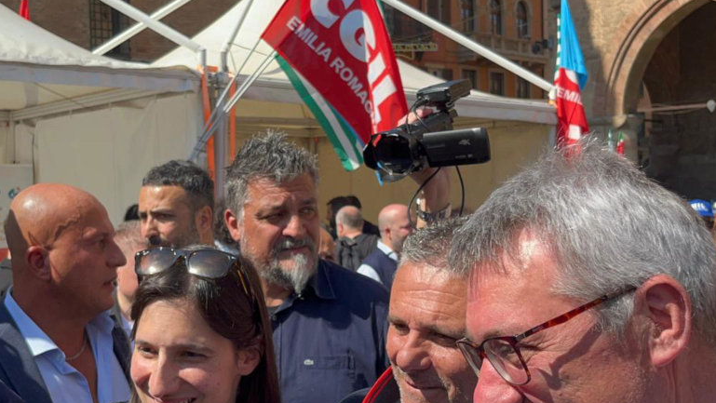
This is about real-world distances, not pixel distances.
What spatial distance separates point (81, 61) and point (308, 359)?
4.69 metres

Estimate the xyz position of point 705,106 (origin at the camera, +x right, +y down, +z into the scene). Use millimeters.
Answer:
(8202, -2244, 24850)

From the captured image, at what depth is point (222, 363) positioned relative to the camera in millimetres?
2391

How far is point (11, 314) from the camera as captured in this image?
3.20m

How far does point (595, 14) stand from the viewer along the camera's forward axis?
75.0 feet

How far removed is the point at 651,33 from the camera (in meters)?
22.0

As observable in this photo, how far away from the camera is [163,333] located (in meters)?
2.36

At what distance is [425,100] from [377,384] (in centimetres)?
146

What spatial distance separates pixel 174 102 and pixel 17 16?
1.47 metres

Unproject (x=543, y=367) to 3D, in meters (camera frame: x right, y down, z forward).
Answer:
(0.29, 0.26, 1.62)

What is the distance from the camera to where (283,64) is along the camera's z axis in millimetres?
6869

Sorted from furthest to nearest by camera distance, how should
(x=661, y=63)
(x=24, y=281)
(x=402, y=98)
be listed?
(x=661, y=63) > (x=402, y=98) > (x=24, y=281)

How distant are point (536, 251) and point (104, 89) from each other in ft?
24.2

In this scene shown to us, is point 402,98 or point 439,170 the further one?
point 402,98

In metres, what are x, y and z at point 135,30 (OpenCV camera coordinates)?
(-2.39, -1.84, 10.81)

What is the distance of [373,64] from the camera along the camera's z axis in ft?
21.8

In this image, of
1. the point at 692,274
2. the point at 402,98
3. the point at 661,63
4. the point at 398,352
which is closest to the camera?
the point at 692,274

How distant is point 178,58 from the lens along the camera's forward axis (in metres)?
8.61

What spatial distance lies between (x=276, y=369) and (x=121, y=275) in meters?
2.20

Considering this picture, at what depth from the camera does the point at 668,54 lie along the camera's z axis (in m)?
28.5

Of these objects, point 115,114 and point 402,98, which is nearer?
point 402,98

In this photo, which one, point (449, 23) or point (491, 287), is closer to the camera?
point (491, 287)

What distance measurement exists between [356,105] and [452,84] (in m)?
3.04
